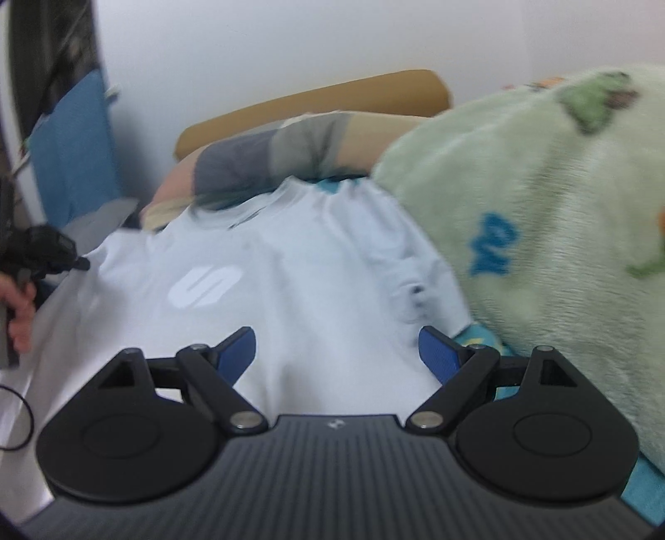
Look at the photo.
How distant is the green fleece blanket at column 553, row 216 from pixel column 530, row 390? No need to be exact.

16 centimetres.

How far from the camera would you say pixel column 149, row 260 is? No need to be exact.

40 centimetres.

Let me know the depth of the white T-shirt at column 299, row 283. No need to be exact.

28 centimetres.

Quick one: depth of the green fleece blanket at column 553, row 216? No need to be exact.

17 centimetres.

distance from camera to pixel column 396, row 80? No need to be exact.

77 centimetres.

